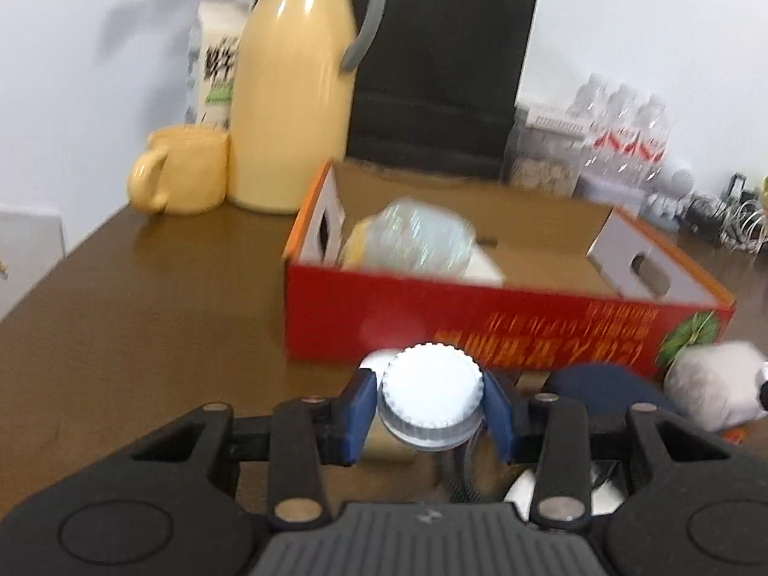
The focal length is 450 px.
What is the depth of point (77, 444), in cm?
16.4
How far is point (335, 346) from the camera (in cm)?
25.9
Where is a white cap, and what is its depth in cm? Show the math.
Pixel: (432, 389)
Endpoints: (430, 343), (430, 450)
Size in pixels = 450 - 343 = 107 px
True size: about 3.4 cm
Distance from the camera = focal length * true size / size in pixels = 450 * 3.4 / 107 = 14.3 cm
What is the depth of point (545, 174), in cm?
62.2
